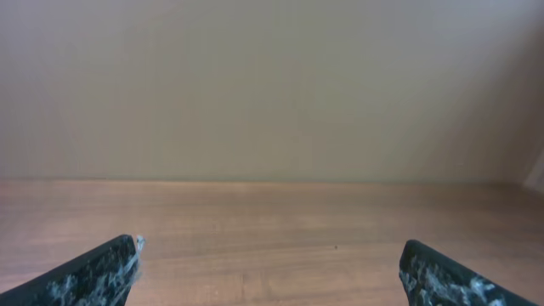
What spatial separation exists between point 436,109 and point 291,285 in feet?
1.945

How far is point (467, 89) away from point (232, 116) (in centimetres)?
61.0

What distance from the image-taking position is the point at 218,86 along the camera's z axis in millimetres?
577

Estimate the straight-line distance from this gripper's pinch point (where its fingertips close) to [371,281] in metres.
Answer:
0.396

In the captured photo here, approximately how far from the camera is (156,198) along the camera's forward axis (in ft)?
1.823

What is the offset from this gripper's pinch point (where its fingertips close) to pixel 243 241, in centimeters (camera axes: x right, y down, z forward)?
(-4.8, 11.6, 37.4)

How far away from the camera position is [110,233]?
0.446 m

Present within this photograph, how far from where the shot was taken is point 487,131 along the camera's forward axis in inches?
30.47

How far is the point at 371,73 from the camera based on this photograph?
636 mm

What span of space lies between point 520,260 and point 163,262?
64.1 centimetres

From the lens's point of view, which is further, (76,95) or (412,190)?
(412,190)

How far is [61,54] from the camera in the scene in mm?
496

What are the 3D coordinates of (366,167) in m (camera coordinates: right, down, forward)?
(0.252, 0.035, 0.736)

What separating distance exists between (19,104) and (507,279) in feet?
3.046

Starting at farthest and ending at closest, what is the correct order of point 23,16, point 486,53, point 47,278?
point 486,53, point 23,16, point 47,278

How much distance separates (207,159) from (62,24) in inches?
14.23

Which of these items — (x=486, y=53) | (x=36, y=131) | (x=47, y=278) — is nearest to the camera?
(x=47, y=278)

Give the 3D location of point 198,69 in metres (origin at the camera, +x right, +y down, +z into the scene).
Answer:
(-0.149, -0.171, 0.555)

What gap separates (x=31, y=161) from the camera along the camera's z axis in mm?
556

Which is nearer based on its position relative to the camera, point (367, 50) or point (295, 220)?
point (295, 220)

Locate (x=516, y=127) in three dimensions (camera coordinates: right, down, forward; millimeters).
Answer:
(708, -75, 792)

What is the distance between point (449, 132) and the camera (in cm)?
74.8

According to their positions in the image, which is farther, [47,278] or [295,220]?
[295,220]

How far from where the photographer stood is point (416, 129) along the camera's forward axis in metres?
0.723

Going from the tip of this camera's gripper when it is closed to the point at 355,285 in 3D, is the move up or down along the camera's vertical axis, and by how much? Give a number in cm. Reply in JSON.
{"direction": "down", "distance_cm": 16.3}

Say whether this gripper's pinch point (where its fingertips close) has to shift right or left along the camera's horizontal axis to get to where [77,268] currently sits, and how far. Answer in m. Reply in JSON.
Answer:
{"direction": "left", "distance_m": 0.047}

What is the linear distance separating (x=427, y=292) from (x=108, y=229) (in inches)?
19.61
